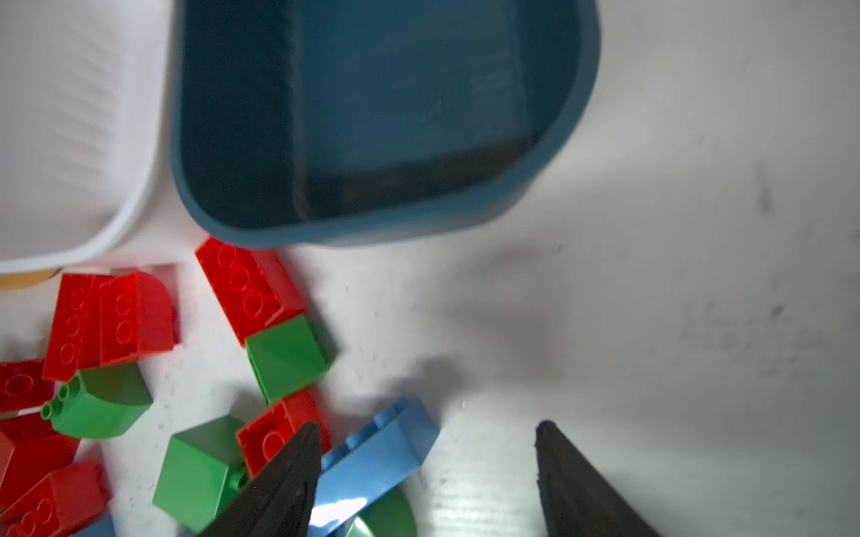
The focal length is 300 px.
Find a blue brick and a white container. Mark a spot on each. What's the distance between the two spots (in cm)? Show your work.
Blue brick: at (380, 455), depth ≈ 12.1 cm
White container: at (85, 53), depth ≈ 22.4 cm
Gap in the image plane ≈ 32.2 cm
Depth gap = 22.4 − 12.1 = 10.3 cm
Straight-line distance = √(gap in the image plane² + depth gap²) = √(32.2² + 10.3²) = 33.8 cm
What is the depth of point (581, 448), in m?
0.132
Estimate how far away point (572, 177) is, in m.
0.147
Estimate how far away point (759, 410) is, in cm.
11.8
